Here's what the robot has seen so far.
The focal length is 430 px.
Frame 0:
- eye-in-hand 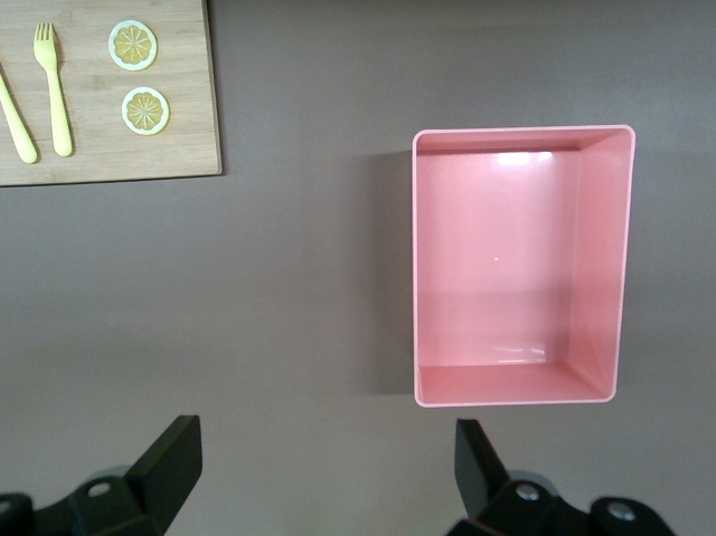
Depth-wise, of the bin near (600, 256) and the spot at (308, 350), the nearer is the bin near (600, 256).
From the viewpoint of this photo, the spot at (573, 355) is 60.7 cm away.
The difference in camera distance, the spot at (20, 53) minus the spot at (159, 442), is 41.6 cm.
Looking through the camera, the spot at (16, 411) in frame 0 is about 63.4 cm away.
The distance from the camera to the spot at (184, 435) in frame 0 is 13.5 cm.
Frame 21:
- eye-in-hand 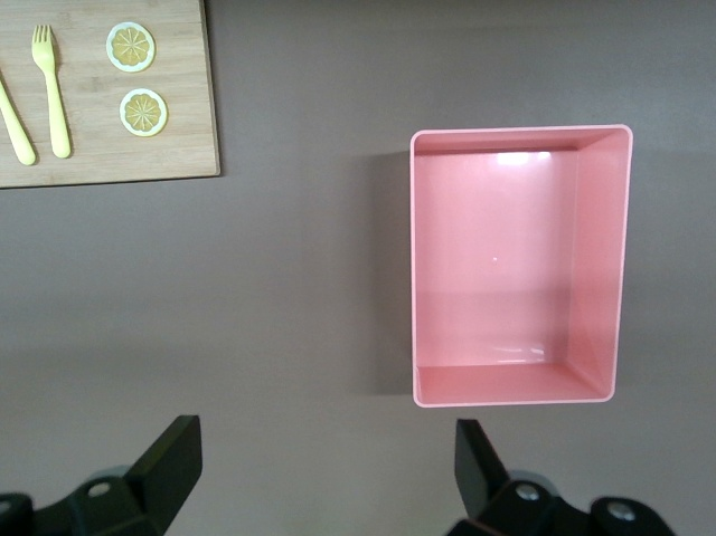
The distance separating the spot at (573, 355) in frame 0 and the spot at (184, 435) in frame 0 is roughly 59.4 cm.
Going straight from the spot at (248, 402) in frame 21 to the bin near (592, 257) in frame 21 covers 51.3 cm.
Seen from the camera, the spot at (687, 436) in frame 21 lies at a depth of 63.4 cm.
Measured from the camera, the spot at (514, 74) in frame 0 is 55.4 cm away.
